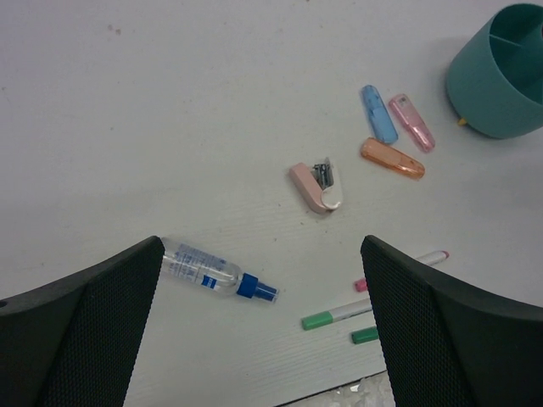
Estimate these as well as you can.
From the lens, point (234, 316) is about 13.4 inches away.
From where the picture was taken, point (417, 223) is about 15.9 inches away.
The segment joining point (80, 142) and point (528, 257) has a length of 21.9 inches.
